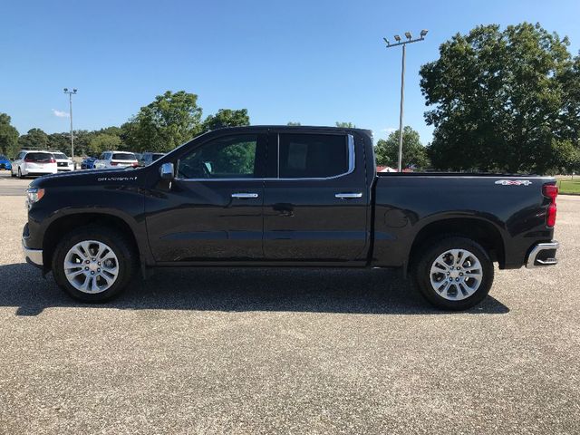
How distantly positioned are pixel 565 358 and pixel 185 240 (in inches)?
140

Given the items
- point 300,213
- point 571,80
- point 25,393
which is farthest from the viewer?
point 571,80

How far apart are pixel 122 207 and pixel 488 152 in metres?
35.8

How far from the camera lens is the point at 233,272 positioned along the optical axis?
629 centimetres

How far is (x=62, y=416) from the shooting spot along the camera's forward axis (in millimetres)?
2740

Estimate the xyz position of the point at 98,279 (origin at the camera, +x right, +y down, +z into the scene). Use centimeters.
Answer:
(-200, 65, 482)

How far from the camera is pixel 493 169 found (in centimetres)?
3806

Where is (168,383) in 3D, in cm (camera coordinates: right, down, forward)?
(-83, 114, 315)

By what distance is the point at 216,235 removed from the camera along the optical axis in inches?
186

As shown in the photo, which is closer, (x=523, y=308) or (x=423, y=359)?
(x=423, y=359)

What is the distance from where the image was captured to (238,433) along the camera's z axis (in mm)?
2590

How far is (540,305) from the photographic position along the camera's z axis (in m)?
5.04

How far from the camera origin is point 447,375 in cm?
334

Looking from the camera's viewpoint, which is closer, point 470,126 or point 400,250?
point 400,250

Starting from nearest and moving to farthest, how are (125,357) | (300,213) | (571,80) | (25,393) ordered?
(25,393) → (125,357) → (300,213) → (571,80)

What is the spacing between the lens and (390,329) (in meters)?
4.25

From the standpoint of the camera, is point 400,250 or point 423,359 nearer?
point 423,359

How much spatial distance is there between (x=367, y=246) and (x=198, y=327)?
1.86 metres

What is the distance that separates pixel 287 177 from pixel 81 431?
2.97 metres

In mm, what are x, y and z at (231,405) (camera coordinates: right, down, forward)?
(-365, 1173, 2881)

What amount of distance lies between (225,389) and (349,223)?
2.21m

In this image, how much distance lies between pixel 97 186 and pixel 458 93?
38.6 meters

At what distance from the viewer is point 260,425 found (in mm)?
2670
